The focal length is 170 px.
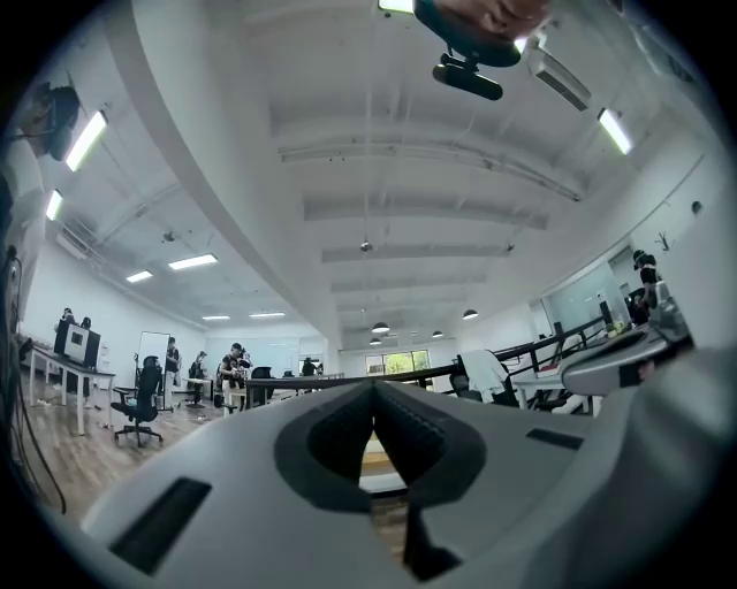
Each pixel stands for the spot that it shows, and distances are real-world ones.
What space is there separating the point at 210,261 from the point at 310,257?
1.788m

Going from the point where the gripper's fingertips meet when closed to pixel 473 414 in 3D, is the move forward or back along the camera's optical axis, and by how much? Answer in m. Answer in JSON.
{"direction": "back", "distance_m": 0.053}

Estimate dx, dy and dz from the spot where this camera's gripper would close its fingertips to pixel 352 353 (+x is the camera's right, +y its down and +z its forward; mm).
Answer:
(-485, 1931, 5573)

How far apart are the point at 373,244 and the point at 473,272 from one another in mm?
3509

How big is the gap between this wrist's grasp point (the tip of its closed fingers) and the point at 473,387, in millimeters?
1354

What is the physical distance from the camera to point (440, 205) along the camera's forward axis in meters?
2.762

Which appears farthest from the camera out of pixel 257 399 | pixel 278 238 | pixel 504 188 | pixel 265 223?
pixel 504 188

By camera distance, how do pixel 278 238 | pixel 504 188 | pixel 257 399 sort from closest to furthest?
pixel 257 399
pixel 278 238
pixel 504 188

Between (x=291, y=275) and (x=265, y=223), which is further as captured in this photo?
(x=291, y=275)

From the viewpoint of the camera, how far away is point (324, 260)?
383.9 cm

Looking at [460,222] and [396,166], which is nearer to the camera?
[396,166]

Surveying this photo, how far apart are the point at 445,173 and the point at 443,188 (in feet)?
0.946

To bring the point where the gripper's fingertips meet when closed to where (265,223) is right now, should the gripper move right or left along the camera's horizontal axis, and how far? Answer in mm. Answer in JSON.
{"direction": "left", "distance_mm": 1072}

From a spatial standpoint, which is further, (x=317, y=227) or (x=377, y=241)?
(x=377, y=241)

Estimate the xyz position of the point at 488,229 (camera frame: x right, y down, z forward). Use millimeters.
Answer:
(2739, -1486, 3305)

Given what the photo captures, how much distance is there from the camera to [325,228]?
3092 millimetres

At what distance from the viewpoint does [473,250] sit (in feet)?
13.194

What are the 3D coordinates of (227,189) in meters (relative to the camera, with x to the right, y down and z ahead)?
(-1.047, -0.799, 0.972)

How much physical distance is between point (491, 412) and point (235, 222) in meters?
1.667

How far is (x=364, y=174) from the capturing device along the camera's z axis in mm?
2047

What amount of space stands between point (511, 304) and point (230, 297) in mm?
8455

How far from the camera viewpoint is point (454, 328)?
235.53 inches

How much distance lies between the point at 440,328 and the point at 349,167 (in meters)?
5.821

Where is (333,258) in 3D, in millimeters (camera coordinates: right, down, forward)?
(-770, -849, 3875)

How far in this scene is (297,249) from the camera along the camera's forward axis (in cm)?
256.5

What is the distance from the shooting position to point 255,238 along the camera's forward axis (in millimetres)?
1429

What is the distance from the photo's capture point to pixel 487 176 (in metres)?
2.102
